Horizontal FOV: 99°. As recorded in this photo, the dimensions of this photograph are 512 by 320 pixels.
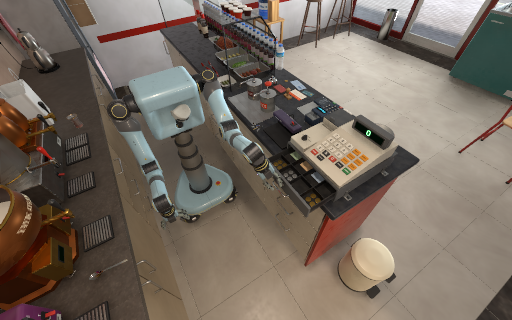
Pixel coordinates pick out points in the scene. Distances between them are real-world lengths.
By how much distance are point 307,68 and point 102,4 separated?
2946mm

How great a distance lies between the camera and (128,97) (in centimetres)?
107.4

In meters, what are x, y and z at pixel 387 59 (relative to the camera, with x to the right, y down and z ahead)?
(2.255, -1.724, 3.769)

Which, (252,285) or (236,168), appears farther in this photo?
(236,168)

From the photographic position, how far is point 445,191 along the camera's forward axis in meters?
2.051

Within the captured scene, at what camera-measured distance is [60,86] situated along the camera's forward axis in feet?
6.062

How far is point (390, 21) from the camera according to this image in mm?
4033

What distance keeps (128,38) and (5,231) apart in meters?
3.270

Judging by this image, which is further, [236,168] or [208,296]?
[236,168]

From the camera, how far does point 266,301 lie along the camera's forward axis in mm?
1529

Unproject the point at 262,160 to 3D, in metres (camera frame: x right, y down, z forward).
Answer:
(0.026, 0.002, 0.890)

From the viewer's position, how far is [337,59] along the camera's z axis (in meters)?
3.828

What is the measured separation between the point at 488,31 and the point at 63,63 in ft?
16.045

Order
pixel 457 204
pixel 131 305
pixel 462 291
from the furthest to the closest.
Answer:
pixel 457 204 > pixel 462 291 > pixel 131 305

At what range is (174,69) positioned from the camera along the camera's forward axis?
3.906 feet

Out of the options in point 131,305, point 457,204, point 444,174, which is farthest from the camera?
point 444,174

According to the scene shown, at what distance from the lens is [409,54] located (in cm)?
386.3

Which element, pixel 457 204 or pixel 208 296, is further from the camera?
pixel 457 204

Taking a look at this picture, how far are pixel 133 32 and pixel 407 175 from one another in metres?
3.868

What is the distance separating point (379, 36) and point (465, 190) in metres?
3.519

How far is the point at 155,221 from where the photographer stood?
5.973 feet

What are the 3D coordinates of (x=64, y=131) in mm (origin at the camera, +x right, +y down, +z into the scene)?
(-1275, -190, 1463)

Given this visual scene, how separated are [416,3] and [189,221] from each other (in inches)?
199.44
